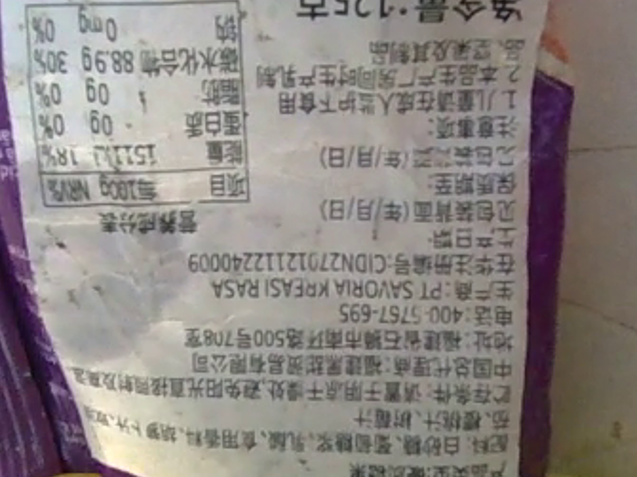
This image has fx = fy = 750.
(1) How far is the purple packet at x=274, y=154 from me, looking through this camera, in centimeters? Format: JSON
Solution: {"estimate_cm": 6.6}
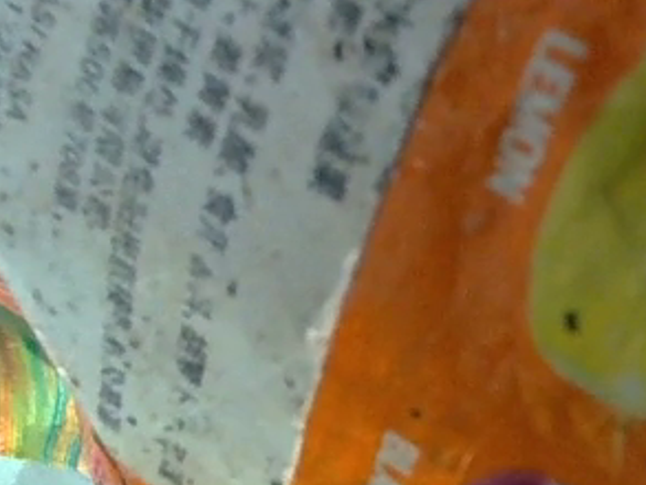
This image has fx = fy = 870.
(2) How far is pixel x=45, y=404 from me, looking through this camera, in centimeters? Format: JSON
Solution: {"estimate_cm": 14.0}
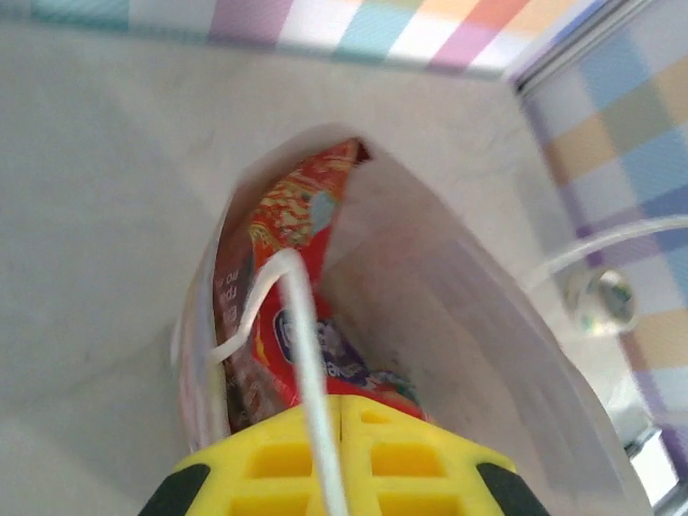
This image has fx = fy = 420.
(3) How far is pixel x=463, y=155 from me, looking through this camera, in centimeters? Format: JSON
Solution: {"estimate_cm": 64.2}
